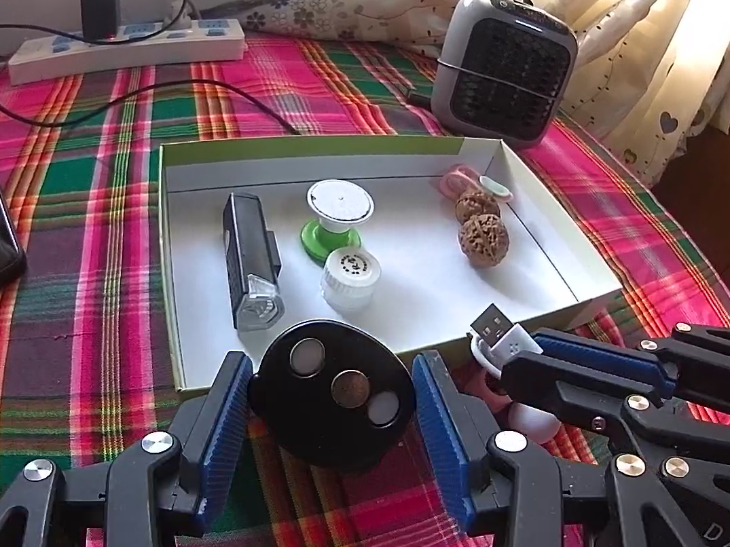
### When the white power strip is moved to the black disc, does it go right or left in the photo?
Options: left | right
right

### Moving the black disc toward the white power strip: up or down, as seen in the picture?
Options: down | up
up

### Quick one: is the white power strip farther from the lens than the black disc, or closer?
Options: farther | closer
farther

